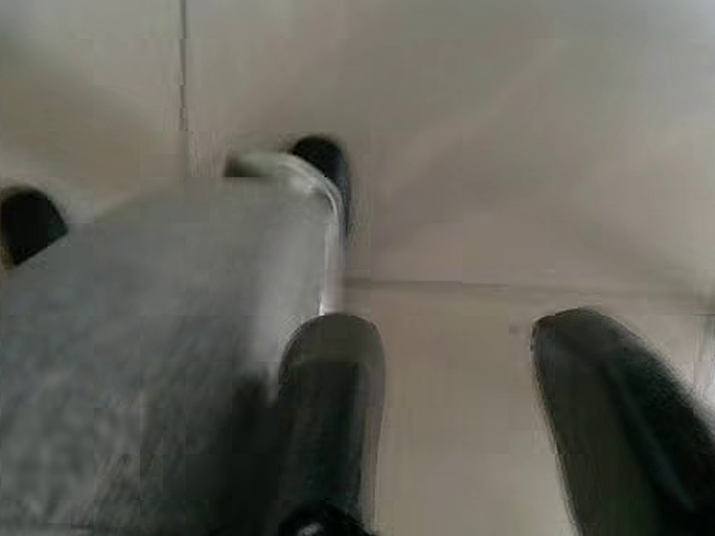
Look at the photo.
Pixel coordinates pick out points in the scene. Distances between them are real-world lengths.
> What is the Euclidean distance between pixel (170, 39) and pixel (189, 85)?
3.9 centimeters
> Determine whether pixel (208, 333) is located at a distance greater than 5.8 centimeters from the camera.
yes
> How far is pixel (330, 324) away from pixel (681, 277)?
57.9 centimeters
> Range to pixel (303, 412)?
6.6 centimeters
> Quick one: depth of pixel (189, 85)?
51.1 centimeters
